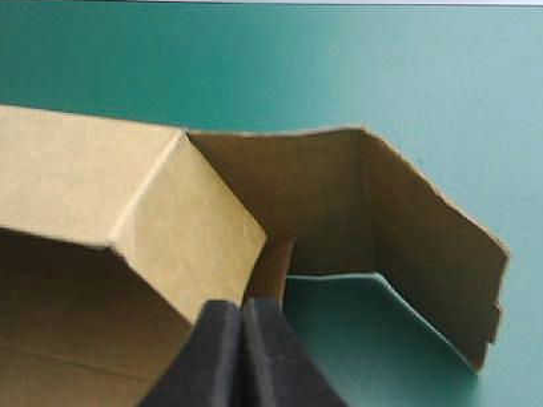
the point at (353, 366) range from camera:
46.9cm
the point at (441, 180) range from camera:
55.9cm
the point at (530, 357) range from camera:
45.8cm
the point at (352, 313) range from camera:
49.3cm
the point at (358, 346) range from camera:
47.7cm
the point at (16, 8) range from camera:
81.2cm
